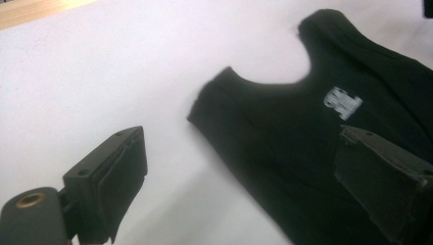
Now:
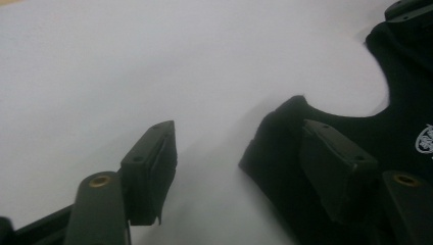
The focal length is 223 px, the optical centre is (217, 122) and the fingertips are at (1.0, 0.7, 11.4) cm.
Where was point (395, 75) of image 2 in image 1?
[318, 55]
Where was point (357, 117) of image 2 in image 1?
[281, 85]
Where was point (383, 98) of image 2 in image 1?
[305, 71]
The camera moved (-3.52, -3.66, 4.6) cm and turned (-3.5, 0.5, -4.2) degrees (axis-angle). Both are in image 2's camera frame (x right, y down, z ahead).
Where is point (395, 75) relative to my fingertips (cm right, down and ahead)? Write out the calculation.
Match in image 1: (318, 55)
Lens distortion: small
With the camera's turn undone = (318, 55) rotated by (3.5, -0.5, 4.2) degrees = (323, 48)
Shift in x = 323 - 395 = -72 px
Pixels from centre = 323 - 217 = 106 px
Depth = (focal length * move right - pixels from centre * move ahead) / shift = (223 * (-3.52) - 106 * 4.6) / (-72) = (-784.96 - 487.6) / (-72) = -1272.56 / (-72) = 17.7 cm
Right of the camera: about 14.4 cm
Down from the camera: about -3.8 cm
From the fingertips = (right, down, depth) - fingertips = (14.4, -3.8, 17.7) - (1.0, 0.7, 11.4) = (13.4, -4.5, 6.3) cm
Between the fingers? no
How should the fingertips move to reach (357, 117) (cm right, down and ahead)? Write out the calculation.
Match in image 1: (281, 85)
Lens distortion: small
With the camera's turn undone = (281, 85) rotated by (3.5, -0.5, 4.2) degrees = (283, 76)
Shift in x = 283 - 357 = -74 px
Pixels from centre = 283 - 217 = 66 px
Depth = (focal length * move right - pixels from centre * move ahead) / shift = (223 * (-3.52) - 66 * 4.6) / (-74) = (-784.96 - 303.6) / (-74) = -1088.56 / (-74) = 14.7 cm
Right of the camera: about 9.4 cm
Down from the camera: about -0.3 cm
From the fingertips = (right, down, depth) - fingertips = (9.4, -0.3, 14.7) - (1.0, 0.7, 11.4) = (8.4, -1.0, 3.3) cm
Between the fingers? no
